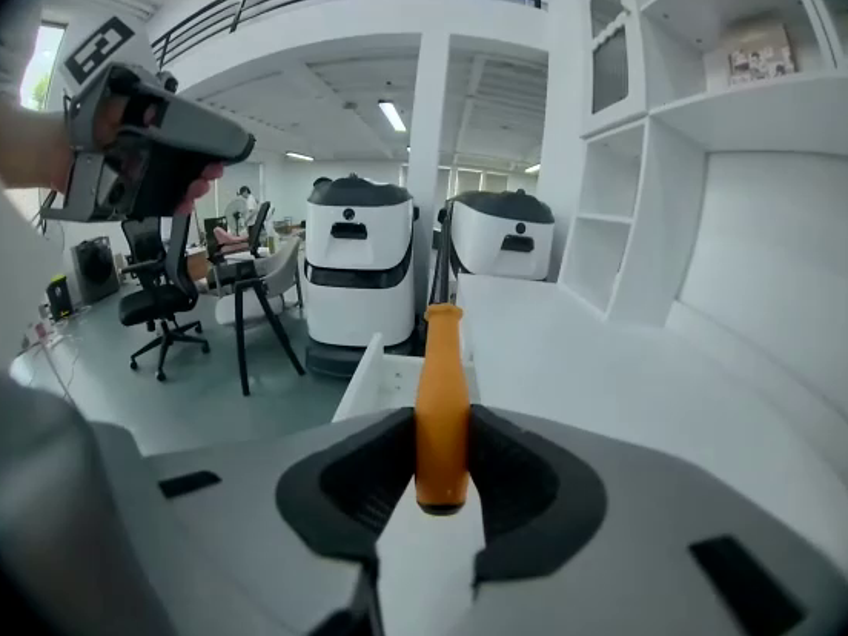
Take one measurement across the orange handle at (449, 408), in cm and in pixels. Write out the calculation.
Physical size: about 2.5 cm
Edges: (415, 408), (469, 408)
Size in pixels = 469 - 415 = 54 px
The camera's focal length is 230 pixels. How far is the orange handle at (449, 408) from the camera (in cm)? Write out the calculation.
Depth = focal length * physical size / size in pixels = 230 * 2.5 / 54 = 10.6 cm
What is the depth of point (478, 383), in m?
0.299
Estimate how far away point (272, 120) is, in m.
3.004
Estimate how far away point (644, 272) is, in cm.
44.7
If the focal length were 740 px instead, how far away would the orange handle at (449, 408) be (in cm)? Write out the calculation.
Depth = focal length * physical size / size in pixels = 740 * 2.5 / 54 = 34.3 cm
